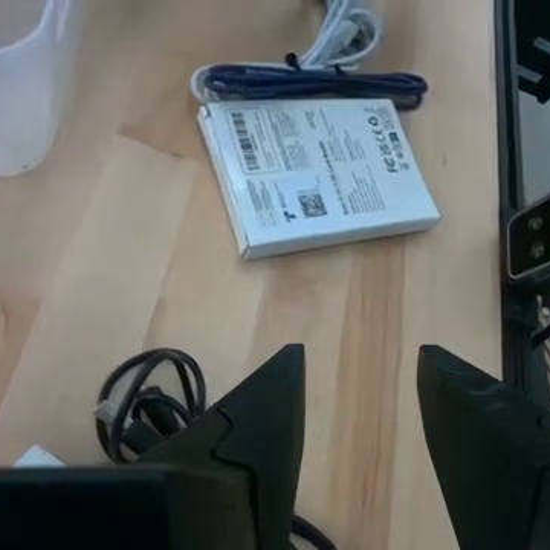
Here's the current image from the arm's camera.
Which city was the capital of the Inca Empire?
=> Cusco
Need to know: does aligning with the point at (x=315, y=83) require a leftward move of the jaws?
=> yes
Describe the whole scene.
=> A light wooden tabletop holds a flat white box with printed labels, with a bundled dark blue cable and a white cable just behind it. A coiled black cable lies at the lower left, and part of a translucent white object shows at the upper left. Two dark gripper jaws reach in from the bottom, and some black equipment runs along the right edge.
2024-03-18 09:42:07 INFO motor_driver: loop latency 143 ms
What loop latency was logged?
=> 143 ms
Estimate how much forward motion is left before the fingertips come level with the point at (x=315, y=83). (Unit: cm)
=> 21.7 cm
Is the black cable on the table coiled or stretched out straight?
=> The black cable is coiled into a loop.
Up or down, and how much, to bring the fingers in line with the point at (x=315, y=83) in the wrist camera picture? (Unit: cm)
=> up: 6.5 cm
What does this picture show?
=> It shows a gripper's view of a wooden table with a white labelled box and several bundled cables on it.
